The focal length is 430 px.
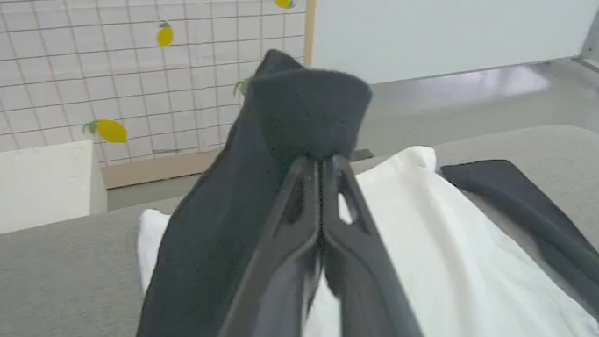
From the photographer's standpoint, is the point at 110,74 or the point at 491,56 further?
the point at 491,56

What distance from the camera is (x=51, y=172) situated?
818mm

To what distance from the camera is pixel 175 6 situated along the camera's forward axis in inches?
31.05

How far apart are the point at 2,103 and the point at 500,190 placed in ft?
2.79

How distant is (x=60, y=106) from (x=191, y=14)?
1.024 ft

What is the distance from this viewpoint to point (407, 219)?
460 millimetres

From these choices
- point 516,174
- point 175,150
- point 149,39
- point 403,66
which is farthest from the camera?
point 403,66

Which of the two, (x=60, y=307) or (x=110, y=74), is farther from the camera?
(x=110, y=74)

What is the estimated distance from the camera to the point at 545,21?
1.34 metres

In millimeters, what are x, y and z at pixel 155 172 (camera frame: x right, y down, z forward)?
(-334, 7, 1005)

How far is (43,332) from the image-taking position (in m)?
0.34

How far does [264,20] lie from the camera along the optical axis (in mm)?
865

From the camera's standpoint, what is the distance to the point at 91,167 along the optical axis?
0.84 m

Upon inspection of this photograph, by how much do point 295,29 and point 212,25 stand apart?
0.18 metres

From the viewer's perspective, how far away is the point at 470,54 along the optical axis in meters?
1.32

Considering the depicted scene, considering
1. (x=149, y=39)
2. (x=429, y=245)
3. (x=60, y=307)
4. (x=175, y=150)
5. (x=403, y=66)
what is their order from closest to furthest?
(x=60, y=307) < (x=429, y=245) < (x=149, y=39) < (x=175, y=150) < (x=403, y=66)

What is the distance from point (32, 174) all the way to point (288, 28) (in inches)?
22.61

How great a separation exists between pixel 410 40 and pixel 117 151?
0.82 metres

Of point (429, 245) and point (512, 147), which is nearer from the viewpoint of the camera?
point (429, 245)

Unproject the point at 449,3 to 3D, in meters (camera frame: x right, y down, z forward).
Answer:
(0.417, -0.461, 1.173)

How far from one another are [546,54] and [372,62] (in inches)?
27.52

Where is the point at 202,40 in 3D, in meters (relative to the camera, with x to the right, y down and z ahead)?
(-0.195, -0.256, 0.848)

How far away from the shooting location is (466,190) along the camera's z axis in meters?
0.51
